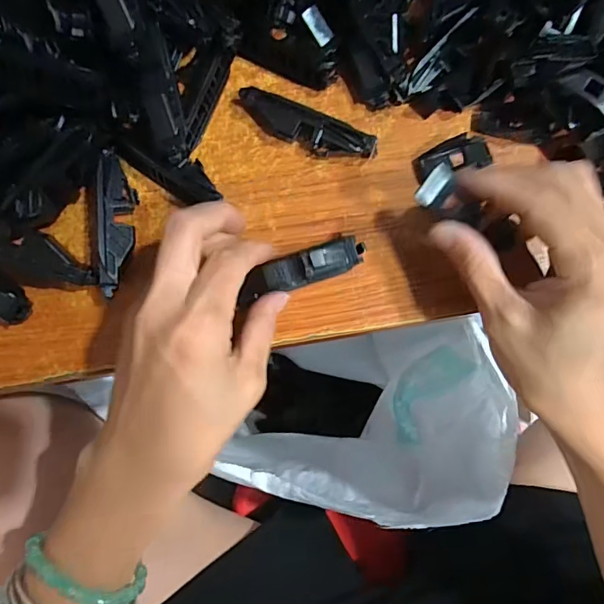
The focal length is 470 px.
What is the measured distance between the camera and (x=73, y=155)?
24.2 centimetres

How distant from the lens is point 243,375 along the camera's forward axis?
0.696 ft

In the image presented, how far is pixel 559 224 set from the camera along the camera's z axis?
0.639 ft

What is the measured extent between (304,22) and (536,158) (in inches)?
6.00

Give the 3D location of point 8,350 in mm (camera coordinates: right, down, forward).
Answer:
(-155, 25, 251)

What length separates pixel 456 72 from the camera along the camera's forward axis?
0.265 meters

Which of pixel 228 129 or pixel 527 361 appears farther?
pixel 228 129

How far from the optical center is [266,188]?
268mm

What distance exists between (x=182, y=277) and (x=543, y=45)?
0.224 meters

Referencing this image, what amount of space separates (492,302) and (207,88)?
0.186m

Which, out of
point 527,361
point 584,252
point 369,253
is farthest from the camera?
point 369,253

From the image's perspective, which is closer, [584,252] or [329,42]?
[584,252]

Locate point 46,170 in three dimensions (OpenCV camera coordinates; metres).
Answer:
(-0.130, -0.067, 0.242)

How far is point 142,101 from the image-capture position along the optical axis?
0.237 meters

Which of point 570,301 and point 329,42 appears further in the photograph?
point 329,42

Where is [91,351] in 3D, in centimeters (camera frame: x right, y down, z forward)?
(-11.1, 2.6, 25.2)

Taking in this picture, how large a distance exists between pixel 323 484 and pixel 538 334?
248 millimetres

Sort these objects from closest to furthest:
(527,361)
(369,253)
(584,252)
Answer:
1. (584,252)
2. (527,361)
3. (369,253)

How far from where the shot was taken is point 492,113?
0.275 meters

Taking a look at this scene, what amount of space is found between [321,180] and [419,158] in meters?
0.057

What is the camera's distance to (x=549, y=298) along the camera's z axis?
20.1cm

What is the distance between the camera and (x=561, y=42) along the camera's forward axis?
25.3cm

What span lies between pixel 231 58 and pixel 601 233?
214mm
